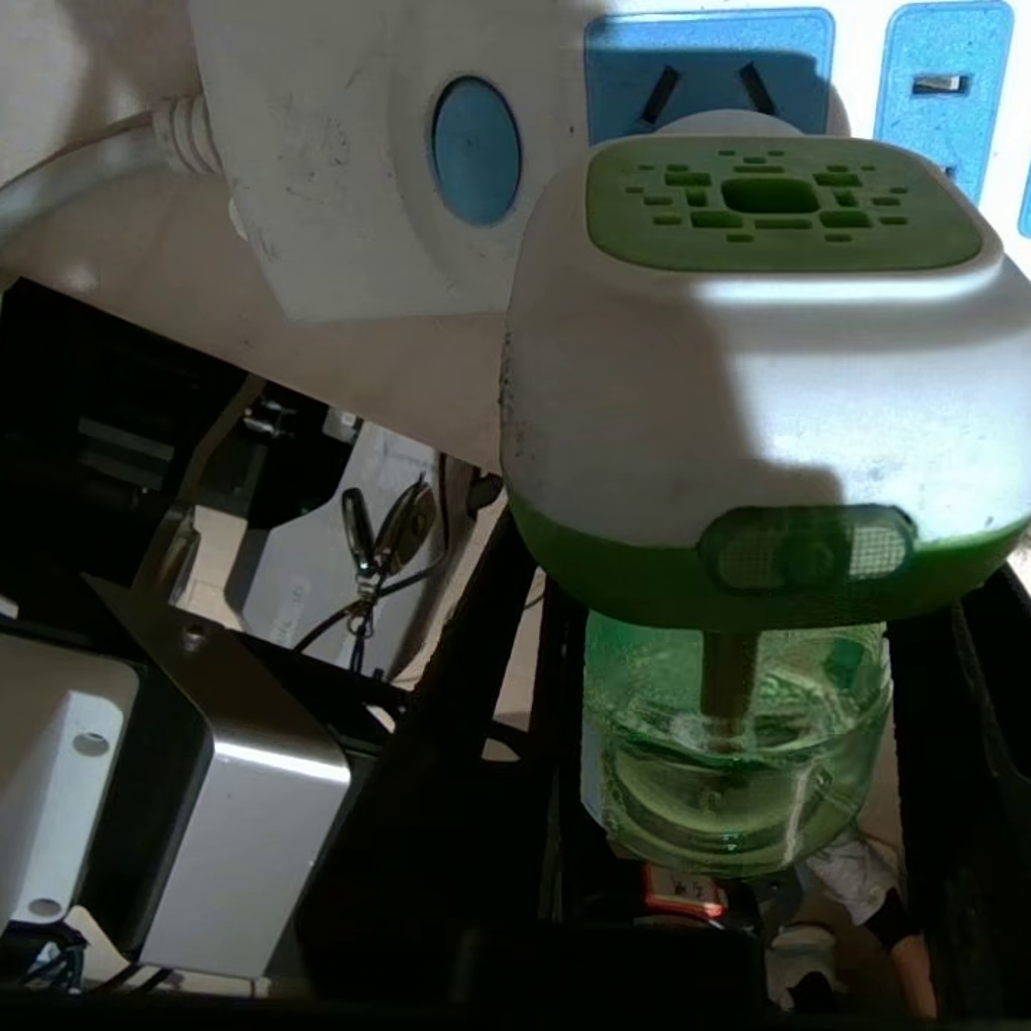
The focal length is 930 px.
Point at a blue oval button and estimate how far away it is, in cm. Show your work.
Pixel: (475, 126)
Endpoints: (476, 78), (476, 224)
Span in the image = 224 − 78 = 146 px
Actual span ≈ 2.4 cm
Distance = focal length × actual span / span in the image = 930 × 2.4 / 146 = 15.3 cm
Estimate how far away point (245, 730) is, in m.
0.348
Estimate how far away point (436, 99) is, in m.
0.156
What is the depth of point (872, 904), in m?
1.541
